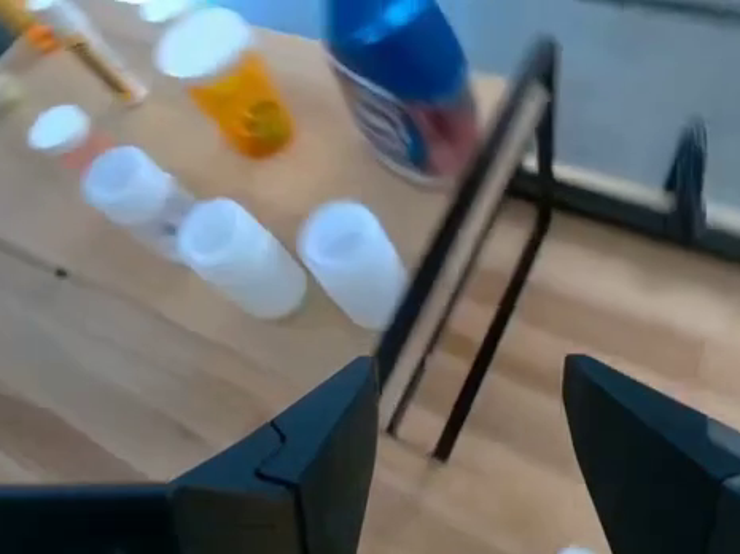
Is the round white cap near (124,183) small enough across to fit a 9 centimetres opening? Format: JSON

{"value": true}

The yellow bottle near (206,54) and the blue bottle near (400,69): which one is nearer to the camera? Format: JSON

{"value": "blue bottle"}

